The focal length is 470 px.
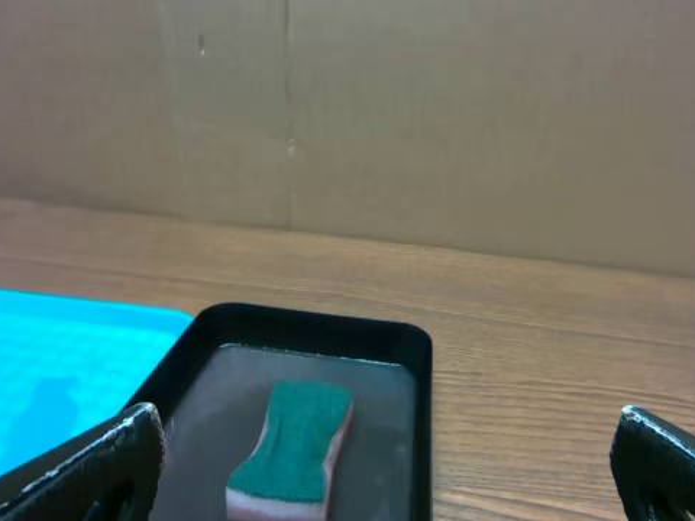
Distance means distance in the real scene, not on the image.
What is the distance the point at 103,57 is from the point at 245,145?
0.195 metres

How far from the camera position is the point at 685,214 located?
556 millimetres

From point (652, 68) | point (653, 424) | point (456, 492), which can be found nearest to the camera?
point (653, 424)

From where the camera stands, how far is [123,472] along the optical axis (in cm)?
8.5

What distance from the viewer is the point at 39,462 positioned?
2.84 inches

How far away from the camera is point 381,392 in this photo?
367 mm

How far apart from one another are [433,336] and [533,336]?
0.101 m

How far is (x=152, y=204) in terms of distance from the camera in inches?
26.68

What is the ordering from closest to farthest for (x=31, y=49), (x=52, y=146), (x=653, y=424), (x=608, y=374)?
(x=653, y=424), (x=608, y=374), (x=31, y=49), (x=52, y=146)

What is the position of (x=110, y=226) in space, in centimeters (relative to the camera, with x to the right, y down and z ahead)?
(-30.7, -4.5, 63.7)

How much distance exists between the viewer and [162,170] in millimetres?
649

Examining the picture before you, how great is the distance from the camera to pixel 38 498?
6.6 cm

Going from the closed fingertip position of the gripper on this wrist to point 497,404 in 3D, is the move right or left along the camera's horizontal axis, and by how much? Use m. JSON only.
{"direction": "right", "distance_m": 0.111}

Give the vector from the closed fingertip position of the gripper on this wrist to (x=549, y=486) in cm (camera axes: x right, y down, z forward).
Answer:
(12.4, 11.3, 20.0)

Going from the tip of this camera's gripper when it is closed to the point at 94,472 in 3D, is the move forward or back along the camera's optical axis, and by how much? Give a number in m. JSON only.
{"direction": "back", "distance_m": 0.017}

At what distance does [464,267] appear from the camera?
58.3 cm

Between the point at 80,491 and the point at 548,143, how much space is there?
57.5 centimetres

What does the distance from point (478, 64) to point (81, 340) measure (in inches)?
18.97

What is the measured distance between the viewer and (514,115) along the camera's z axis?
536 mm

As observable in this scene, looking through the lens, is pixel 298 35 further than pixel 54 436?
Yes

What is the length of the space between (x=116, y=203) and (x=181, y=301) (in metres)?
0.289

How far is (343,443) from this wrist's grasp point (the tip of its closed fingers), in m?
0.243

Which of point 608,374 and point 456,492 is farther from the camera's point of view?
point 608,374

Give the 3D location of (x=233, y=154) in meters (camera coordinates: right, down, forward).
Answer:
(-0.145, -0.138, 0.620)

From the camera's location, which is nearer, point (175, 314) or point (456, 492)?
point (456, 492)

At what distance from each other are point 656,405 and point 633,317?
0.149 m

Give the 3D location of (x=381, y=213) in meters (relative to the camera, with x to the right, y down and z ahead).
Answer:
(0.047, -0.063, 0.624)
